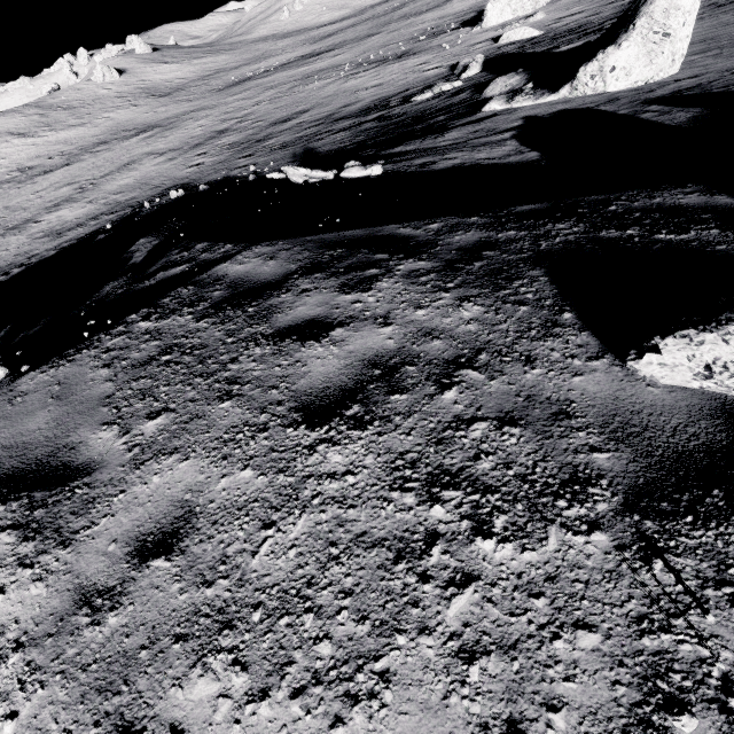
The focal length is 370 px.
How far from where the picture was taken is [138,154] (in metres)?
34.4

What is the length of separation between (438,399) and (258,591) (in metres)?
1.61

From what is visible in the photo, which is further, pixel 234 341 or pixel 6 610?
pixel 234 341

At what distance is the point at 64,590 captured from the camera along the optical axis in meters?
2.15

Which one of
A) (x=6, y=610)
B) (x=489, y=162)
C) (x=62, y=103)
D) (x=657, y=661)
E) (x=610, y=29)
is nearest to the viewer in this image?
(x=657, y=661)

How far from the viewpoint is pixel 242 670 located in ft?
5.72

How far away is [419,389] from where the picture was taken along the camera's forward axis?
108 inches

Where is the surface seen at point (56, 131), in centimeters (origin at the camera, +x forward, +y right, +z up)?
(4931, -4168, 3167)

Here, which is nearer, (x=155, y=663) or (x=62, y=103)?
(x=155, y=663)

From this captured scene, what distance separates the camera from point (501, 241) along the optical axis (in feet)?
14.6

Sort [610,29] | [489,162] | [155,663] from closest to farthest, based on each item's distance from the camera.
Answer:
[155,663] < [489,162] < [610,29]

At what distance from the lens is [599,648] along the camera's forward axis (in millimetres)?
1584

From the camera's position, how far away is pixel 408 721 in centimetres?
153

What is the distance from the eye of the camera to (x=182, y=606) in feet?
6.50

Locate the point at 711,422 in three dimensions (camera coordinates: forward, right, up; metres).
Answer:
(2.18, 2.05, -0.33)

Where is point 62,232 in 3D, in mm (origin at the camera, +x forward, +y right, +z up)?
(23922, -19848, 8784)

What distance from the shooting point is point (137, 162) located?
107 feet

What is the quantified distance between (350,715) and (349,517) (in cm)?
84

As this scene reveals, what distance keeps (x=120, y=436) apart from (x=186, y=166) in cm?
3096

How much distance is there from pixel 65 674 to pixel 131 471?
1145mm

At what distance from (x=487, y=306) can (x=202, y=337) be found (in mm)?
2817

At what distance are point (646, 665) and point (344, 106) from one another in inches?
1303

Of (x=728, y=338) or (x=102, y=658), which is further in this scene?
(x=728, y=338)
